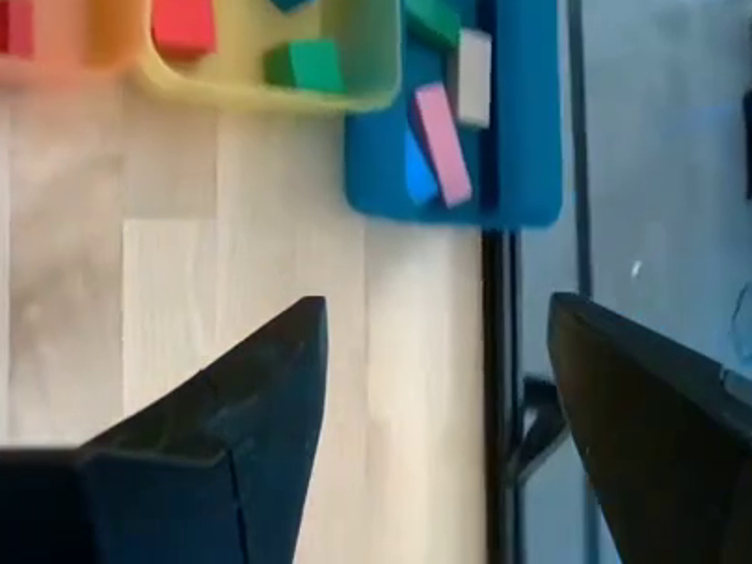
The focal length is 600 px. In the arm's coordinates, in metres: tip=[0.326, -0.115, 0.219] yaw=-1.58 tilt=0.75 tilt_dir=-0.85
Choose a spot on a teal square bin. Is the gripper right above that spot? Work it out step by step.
Teal square bin: at (512, 80)
Where the gripper would land: (133, 310)
Offset right in the image ~ 0.229 m
Offset up in the image ~ 0.151 m
Image right, in the arm's axes = (cos(yaw), sin(yaw)) = (cos(-1.58), sin(-1.58)) = (-0.009, -1.000)
Image up, in the arm's axes = (-sin(yaw), cos(yaw)) = (1.000, -0.009)
Move = offset right * image right + offset up * image up = 0.229 * (-0.009, -1.000) + 0.151 * (1.000, -0.009) = (0.149, -0.230) m
Goal = tip + move = (0.326, -0.115) + (0.149, -0.230) = (0.475, -0.345) m
Distance to move = sqrt(0.149**2 + (-0.230)**2) = 0.274 m
Lined up (within 0.02 m)? 0.274 >= 0.02, so no
